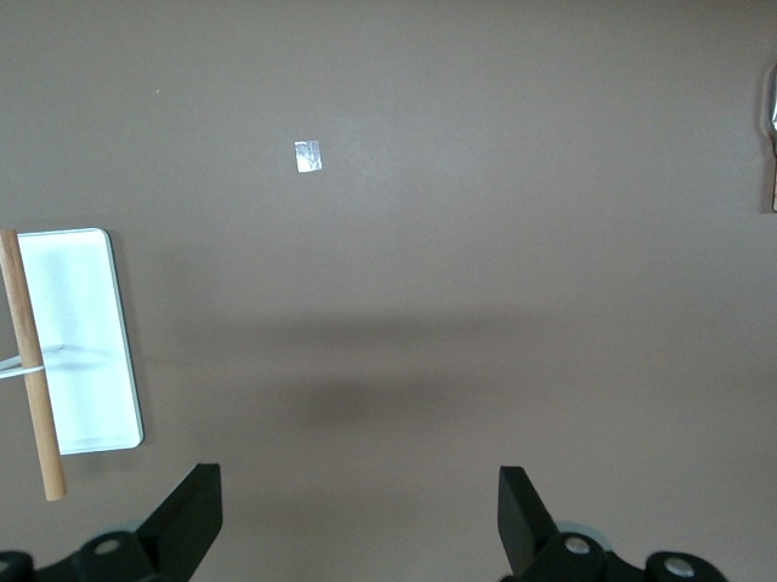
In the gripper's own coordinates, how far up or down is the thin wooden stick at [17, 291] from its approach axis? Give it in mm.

46 millimetres up

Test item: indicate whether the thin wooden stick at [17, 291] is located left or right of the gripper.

Left

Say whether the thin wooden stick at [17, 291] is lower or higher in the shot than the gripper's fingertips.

Higher

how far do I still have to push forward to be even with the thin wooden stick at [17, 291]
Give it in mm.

228 millimetres

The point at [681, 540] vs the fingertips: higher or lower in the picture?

Lower

